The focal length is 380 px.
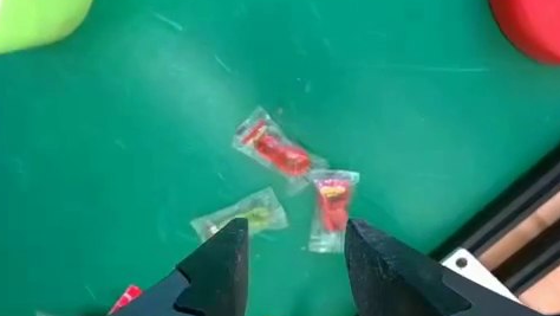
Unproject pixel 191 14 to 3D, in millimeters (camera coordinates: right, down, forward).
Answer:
(-66, -106, 290)

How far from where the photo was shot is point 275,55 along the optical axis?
0.967 ft

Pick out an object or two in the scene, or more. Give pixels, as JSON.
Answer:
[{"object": "clear wrappers", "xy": [279, 148]}]

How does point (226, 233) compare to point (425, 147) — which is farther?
point (425, 147)

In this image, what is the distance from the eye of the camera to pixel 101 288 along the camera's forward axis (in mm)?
348

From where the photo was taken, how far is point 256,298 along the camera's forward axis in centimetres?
34.6

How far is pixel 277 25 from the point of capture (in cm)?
29.0

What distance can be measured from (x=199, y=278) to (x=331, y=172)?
0.818 ft

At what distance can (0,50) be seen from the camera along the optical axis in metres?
0.22

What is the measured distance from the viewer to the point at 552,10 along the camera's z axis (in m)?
0.26

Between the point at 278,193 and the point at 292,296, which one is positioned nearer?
the point at 278,193

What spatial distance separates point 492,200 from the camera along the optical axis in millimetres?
317

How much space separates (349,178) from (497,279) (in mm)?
152

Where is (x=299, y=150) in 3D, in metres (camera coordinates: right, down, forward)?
(0.015, -0.005, 0.307)

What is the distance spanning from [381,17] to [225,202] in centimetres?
18.8

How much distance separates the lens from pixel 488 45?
0.948 ft

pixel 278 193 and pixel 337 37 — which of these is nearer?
pixel 337 37

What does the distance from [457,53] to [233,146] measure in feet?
0.60
